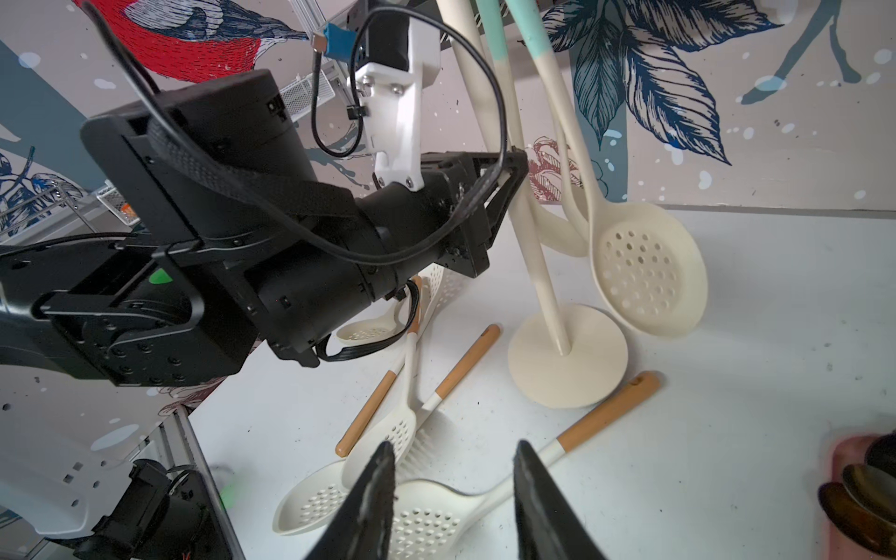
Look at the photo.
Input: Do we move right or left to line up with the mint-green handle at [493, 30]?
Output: Right, as far as I can tell.
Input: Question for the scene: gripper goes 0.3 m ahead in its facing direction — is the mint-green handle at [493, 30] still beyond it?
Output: no
